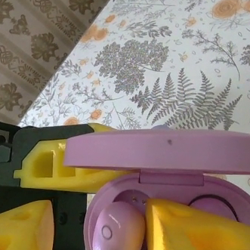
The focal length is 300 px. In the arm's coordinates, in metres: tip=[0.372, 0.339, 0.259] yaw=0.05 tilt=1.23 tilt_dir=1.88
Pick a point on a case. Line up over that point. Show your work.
Case: at (177, 151)
Spot straight below the gripper: (99, 214)
Error right in the image ≈ 0.034 m
Error up in the image ≈ 0.001 m
Image right, in the arm's axes = (cos(yaw), sin(yaw)) = (cos(0.05), sin(0.05)) = (0.999, 0.050)
Image up, in the arm's axes = (-sin(yaw), cos(yaw)) = (-0.050, 0.999)
Move = error right × image right + error up × image up = 0.034 × (0.999, 0.050) + 0.001 × (-0.050, 0.999) = (0.034, 0.003) m
Target = tip + move = (0.372, 0.339) + (0.034, 0.003) = (0.406, 0.342) m
Length of the move = √(0.034² + 0.003²) = 0.034 m
Lined up to begin with (within 0.02 m)? 0.034 ≥ 0.02, so no
